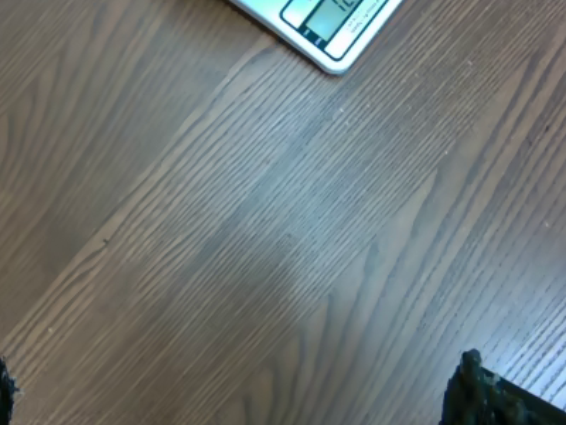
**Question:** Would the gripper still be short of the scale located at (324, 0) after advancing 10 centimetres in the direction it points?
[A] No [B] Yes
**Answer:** [B]

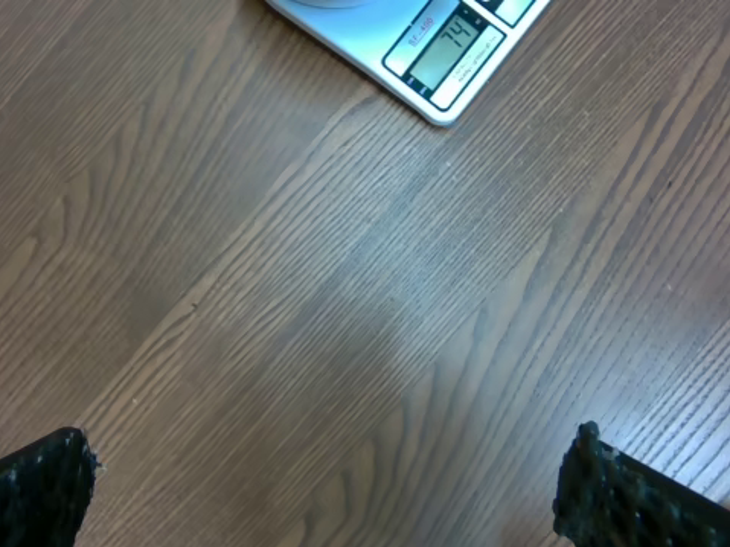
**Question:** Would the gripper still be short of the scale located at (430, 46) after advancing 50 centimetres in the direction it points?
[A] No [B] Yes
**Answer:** [A]

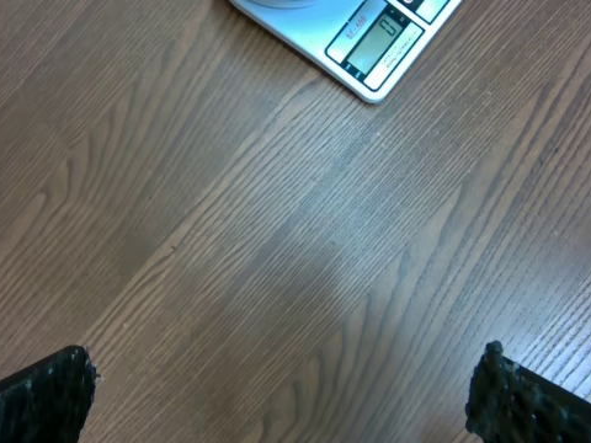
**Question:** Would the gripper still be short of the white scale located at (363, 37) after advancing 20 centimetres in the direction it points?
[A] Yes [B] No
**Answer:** [A]

